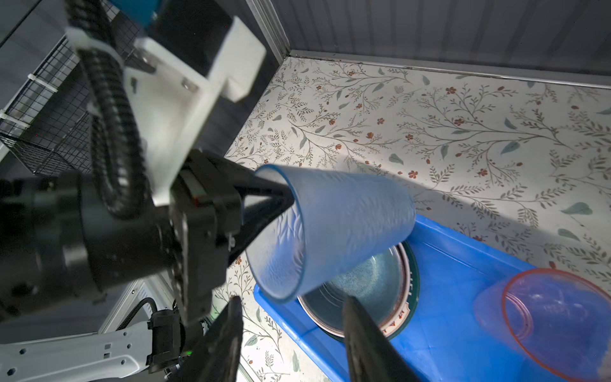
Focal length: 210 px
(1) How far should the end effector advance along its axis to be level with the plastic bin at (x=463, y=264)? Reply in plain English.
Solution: Only counting the approach direction, the plastic bin at (x=463, y=264) is forward of the fingertip plane by 0.185 m.
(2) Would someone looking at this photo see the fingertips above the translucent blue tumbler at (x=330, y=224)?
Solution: No.
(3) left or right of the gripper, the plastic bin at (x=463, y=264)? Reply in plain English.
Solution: To bring the tool in line with the plastic bin at (x=463, y=264), nudge it right.
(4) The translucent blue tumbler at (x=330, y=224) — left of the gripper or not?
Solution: no
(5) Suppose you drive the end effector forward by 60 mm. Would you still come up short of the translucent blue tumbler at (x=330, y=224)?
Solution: no
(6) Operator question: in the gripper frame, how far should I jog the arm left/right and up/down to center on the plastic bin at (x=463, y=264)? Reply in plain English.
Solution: To center the plastic bin at (x=463, y=264) on the tool axis, the gripper moves 0.270 m to the right and 0.168 m down.
